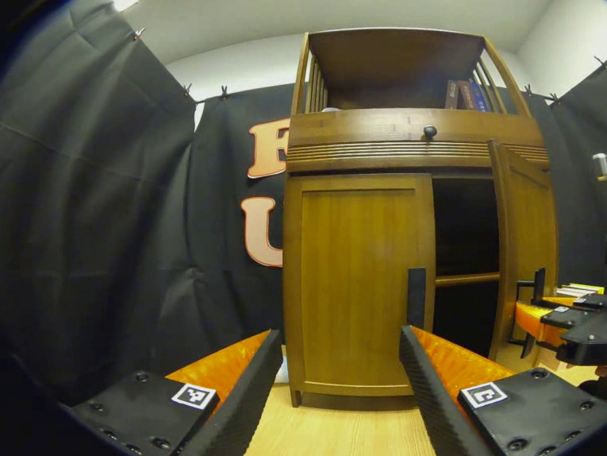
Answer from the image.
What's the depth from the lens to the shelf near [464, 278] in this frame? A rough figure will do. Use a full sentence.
From the lens, the shelf near [464, 278] is about 16 inches away.
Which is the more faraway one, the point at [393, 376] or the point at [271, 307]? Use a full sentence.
Of the point at [393, 376] and the point at [271, 307], the more remote from the camera is the point at [271, 307].
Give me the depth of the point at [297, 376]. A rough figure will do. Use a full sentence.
The range from the camera to the point at [297, 376] is 19 inches.
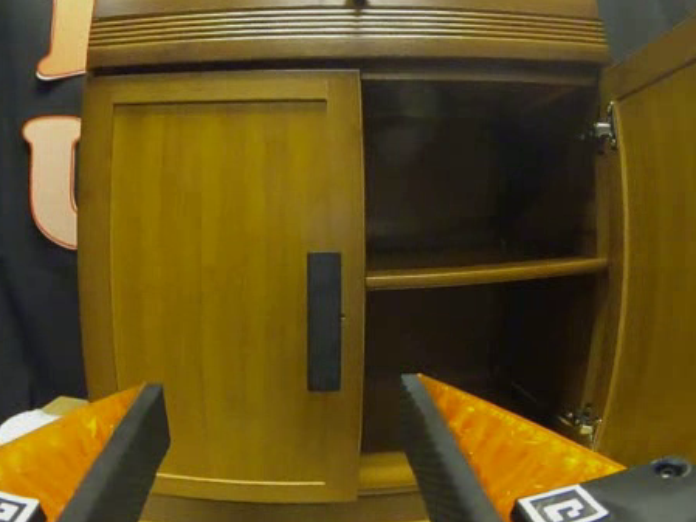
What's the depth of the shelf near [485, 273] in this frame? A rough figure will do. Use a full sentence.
From the lens, the shelf near [485, 273] is about 20 inches away.
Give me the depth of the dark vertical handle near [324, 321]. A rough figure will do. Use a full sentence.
The range from the camera to the dark vertical handle near [324, 321] is 18 inches.
